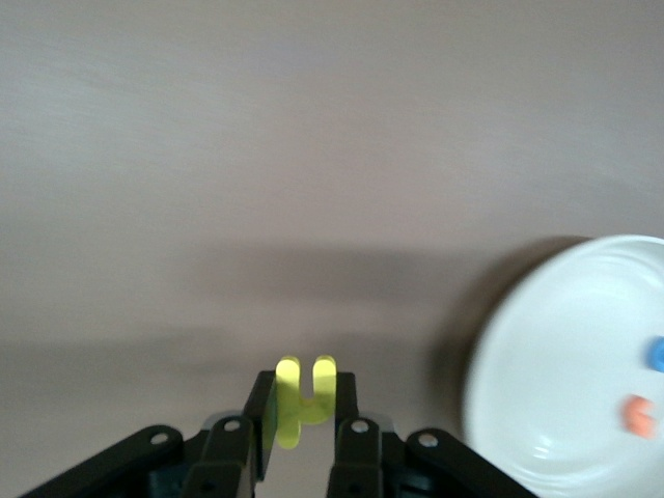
Question: Which is at less depth: the point at 153,460 or the tape? Use a full sentence. Answer "missing" if you can't see it.
Answer: missing

Question: Is there a beige plate in view?
Answer: Yes

Question: Depth estimate for the point at 574,21, please. Use a full sentence.
Answer: The camera is separated from the point at 574,21 by 0.237 meters.

